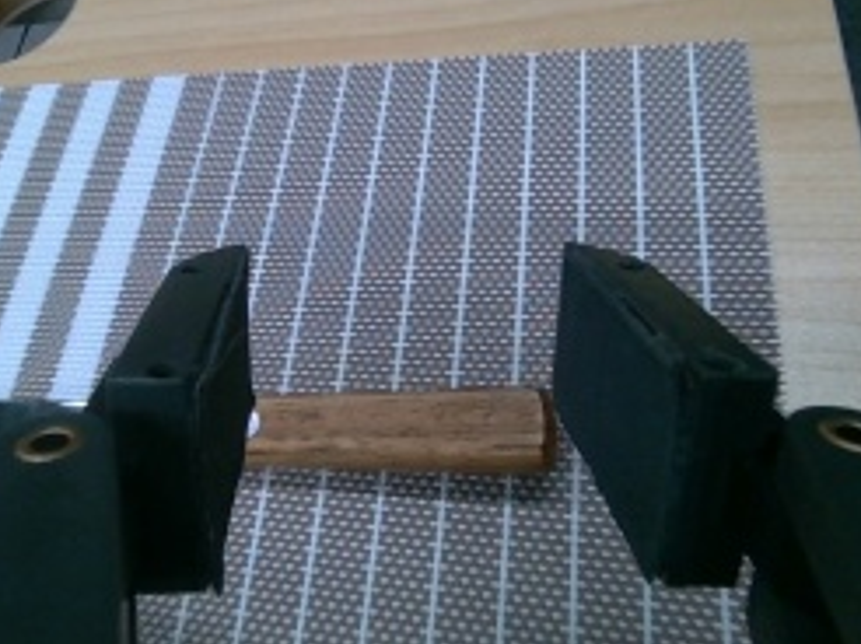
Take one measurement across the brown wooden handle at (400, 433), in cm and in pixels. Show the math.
Physical span ≈ 1.5 cm
Endpoints: (400, 393), (400, 470)
Span in the image = 470 - 393 = 77 px
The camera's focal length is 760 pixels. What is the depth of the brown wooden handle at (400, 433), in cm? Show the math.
Distance from the camera = focal length × physical span / span in the image = 760 × 1.5 / 77 = 14.8 cm
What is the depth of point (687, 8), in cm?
19.6
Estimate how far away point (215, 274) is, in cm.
9.5
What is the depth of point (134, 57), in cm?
24.0
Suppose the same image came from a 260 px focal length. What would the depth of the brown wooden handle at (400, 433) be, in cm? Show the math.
Distance from the camera = focal length × physical span / span in the image = 260 × 1.5 / 77 = 5.1 cm
